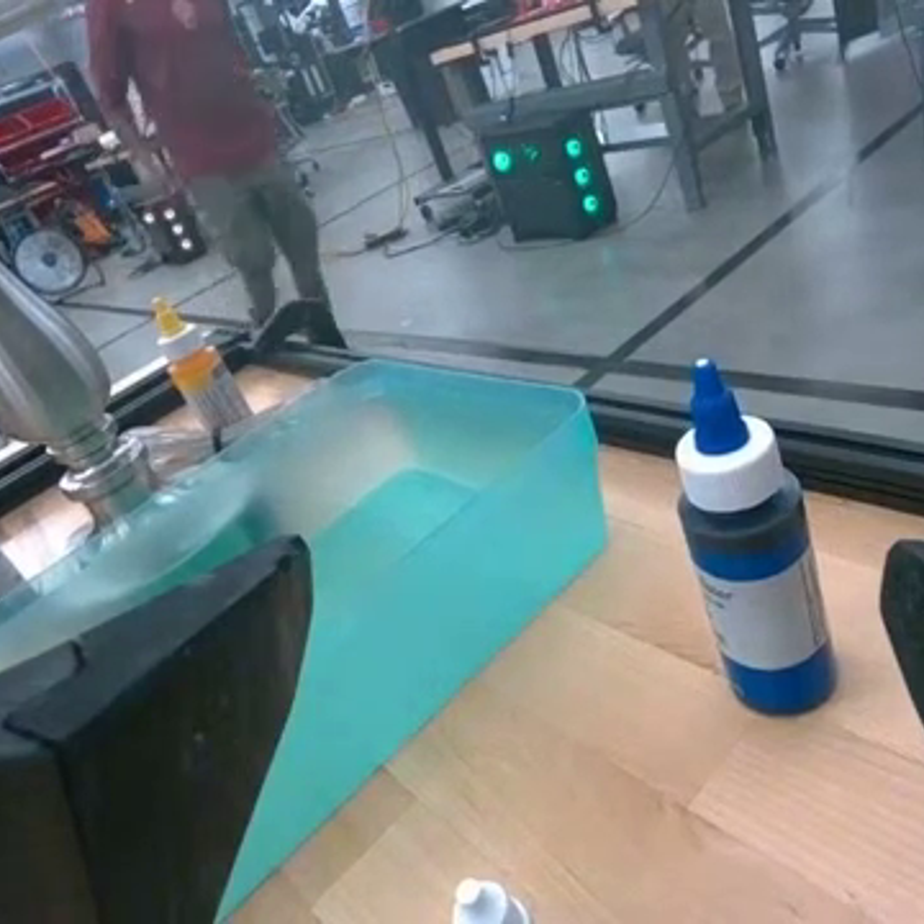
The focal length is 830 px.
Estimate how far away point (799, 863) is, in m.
0.219
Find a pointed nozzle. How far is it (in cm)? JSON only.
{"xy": [719, 417], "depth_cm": 22.3}
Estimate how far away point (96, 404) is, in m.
0.427
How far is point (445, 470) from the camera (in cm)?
46.0
